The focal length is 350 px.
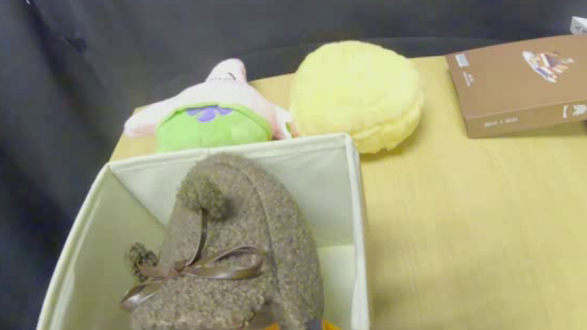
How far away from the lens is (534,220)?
1.015 feet

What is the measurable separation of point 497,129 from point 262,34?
0.493 meters

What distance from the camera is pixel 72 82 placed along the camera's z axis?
0.635 m

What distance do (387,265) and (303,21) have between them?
55.6cm

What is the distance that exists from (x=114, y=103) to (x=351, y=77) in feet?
1.987

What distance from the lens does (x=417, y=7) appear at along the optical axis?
1.988ft

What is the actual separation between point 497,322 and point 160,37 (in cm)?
76.5

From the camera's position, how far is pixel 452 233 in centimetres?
32.6

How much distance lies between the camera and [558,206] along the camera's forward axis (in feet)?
1.017

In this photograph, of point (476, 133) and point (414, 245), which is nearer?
point (414, 245)

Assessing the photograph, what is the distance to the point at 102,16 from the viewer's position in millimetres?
572

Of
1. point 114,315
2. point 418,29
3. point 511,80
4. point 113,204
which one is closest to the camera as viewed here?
point 114,315

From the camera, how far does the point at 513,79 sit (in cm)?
38.9

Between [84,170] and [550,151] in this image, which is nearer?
[550,151]

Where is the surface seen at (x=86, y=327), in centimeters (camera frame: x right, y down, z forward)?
(-14.8, 12.5, 18.7)

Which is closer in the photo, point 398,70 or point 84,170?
point 398,70

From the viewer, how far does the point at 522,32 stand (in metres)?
0.601

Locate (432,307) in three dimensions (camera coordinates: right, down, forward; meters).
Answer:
(0.129, 0.150, 0.280)

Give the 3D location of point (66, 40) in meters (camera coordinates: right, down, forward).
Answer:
(-0.479, -0.314, 0.579)

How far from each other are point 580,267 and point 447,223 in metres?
0.165

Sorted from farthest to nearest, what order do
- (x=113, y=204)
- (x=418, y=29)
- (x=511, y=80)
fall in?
(x=418, y=29), (x=511, y=80), (x=113, y=204)

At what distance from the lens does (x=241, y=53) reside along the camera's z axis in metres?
0.693

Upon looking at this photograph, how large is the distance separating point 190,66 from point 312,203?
1.877 feet
